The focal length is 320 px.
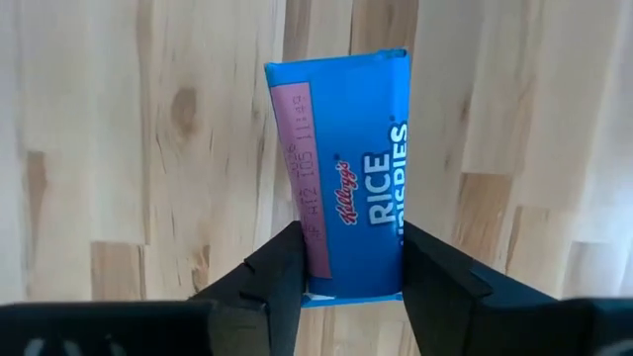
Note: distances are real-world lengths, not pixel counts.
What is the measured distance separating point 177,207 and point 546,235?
0.27 m

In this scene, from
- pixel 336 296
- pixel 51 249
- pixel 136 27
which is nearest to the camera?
pixel 336 296

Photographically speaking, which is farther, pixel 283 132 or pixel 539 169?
pixel 539 169

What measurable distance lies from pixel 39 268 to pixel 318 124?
0.27 meters

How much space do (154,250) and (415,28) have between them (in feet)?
0.80

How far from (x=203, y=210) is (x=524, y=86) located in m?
0.24

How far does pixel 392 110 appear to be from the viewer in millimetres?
87

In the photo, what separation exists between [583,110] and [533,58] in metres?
0.05

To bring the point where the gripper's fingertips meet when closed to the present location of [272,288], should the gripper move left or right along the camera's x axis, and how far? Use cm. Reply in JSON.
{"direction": "left", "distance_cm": 2.1}

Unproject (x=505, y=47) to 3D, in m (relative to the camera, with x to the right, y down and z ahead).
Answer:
(0.125, -0.089, 0.217)

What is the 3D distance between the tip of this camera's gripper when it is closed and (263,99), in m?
0.14

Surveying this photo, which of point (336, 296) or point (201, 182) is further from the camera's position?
point (201, 182)

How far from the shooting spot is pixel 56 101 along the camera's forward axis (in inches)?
8.70

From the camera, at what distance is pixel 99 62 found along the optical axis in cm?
21.8

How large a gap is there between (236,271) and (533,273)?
0.827 feet

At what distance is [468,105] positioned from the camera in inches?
8.76

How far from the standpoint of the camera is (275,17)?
214 mm

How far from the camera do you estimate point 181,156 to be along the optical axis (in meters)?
0.23

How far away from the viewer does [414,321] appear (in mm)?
86

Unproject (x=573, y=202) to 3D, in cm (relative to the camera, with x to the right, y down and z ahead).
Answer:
(18.4, 1.8, 23.2)

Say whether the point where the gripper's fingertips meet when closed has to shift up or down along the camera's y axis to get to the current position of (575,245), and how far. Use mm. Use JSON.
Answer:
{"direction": "down", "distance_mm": 32}

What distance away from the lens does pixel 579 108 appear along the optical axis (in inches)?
8.77

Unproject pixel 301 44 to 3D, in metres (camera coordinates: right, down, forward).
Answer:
(-0.015, -0.090, 0.217)

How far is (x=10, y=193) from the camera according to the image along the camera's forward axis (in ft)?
0.75

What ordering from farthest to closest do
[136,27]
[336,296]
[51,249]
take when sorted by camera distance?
[51,249] → [136,27] → [336,296]

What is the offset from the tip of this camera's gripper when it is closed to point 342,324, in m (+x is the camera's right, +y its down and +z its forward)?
(0.005, 0.095, 0.137)
